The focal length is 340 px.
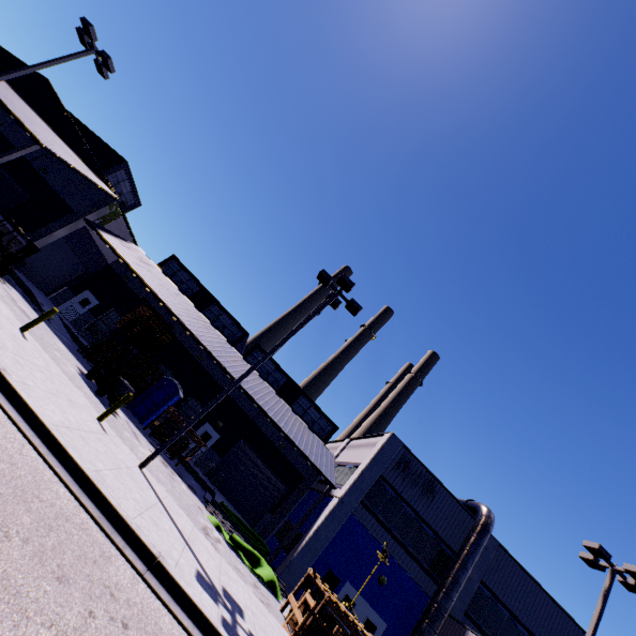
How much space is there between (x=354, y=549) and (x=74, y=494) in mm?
16809

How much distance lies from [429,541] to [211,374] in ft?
61.5

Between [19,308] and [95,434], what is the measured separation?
389 inches

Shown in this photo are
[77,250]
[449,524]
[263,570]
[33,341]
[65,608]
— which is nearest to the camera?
[65,608]

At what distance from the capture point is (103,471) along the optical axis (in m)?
7.62

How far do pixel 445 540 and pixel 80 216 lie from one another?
101 ft

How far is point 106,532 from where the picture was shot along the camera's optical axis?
611 centimetres

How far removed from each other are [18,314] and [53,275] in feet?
44.3

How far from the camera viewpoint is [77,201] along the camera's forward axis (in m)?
23.4

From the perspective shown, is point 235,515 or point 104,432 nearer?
point 104,432

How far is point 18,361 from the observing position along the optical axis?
8557 millimetres

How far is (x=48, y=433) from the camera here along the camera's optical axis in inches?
267

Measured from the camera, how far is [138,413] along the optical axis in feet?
65.2

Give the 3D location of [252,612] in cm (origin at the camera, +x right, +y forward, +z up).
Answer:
(-177, 906, -793)

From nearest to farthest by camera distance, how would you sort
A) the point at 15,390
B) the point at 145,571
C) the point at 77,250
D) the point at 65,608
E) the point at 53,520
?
the point at 65,608 < the point at 53,520 < the point at 145,571 < the point at 15,390 < the point at 77,250

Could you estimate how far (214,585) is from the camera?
8.17 metres

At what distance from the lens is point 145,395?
66.9 ft

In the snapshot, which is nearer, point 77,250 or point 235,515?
point 235,515

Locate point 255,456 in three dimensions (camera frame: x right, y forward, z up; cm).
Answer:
(-480, 2600, -1065)

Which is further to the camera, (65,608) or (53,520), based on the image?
(53,520)

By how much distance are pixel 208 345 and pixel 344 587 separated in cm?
1582

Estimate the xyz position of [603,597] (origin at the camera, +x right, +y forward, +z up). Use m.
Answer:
(10.75, 12.81, -10.59)

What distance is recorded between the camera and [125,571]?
5740mm
